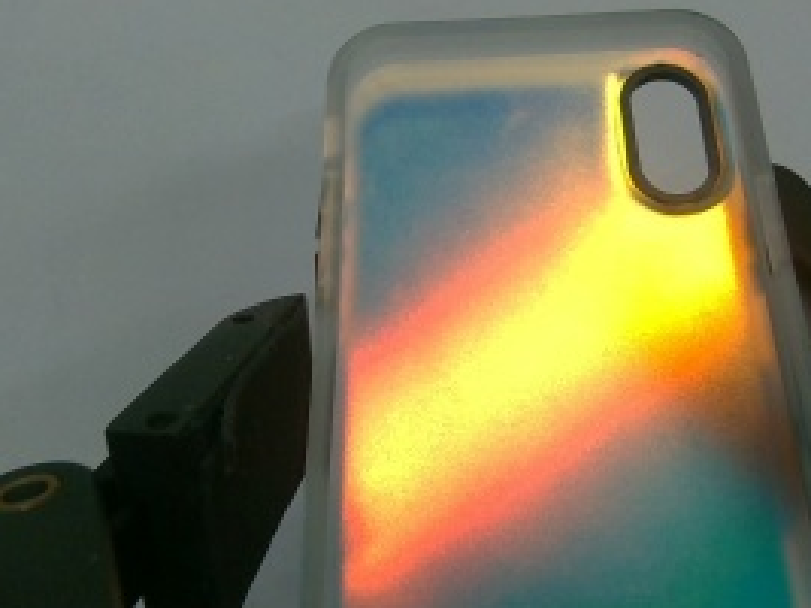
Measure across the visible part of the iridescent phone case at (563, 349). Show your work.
Real span ≈ 6.5 cm
Edge pixels: (316, 349), (806, 349)
Span in pixels = 806 - 316 = 490 px
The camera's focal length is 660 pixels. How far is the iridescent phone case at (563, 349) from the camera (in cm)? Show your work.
Depth = focal length * real span / span in pixels = 660 * 6.5 / 490 = 8.8 cm
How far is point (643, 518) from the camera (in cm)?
8.1
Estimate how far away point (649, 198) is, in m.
0.09
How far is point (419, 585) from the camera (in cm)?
8.0
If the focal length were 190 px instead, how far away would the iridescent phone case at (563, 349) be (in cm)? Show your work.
Depth = focal length * real span / span in pixels = 190 * 6.5 / 490 = 2.5 cm
